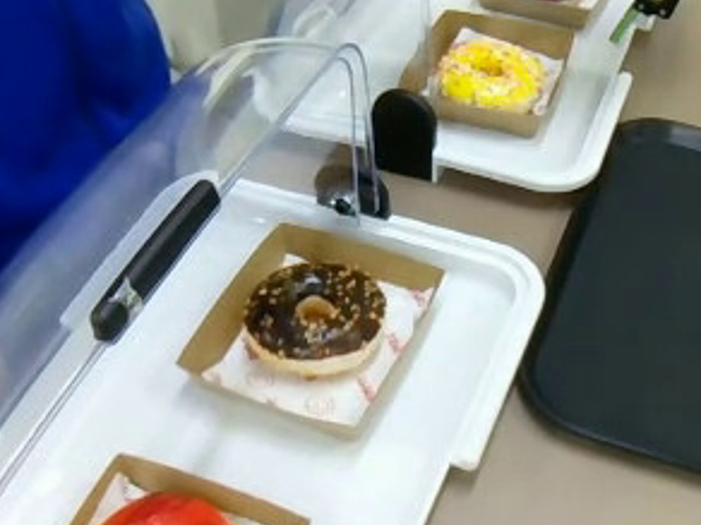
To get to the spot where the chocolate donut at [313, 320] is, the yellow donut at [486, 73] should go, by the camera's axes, 5.1 inches to the left, 8.7 inches down and 6.7 inches back.
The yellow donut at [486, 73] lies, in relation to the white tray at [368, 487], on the right side of it in the image.
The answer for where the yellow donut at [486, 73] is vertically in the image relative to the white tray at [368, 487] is up.
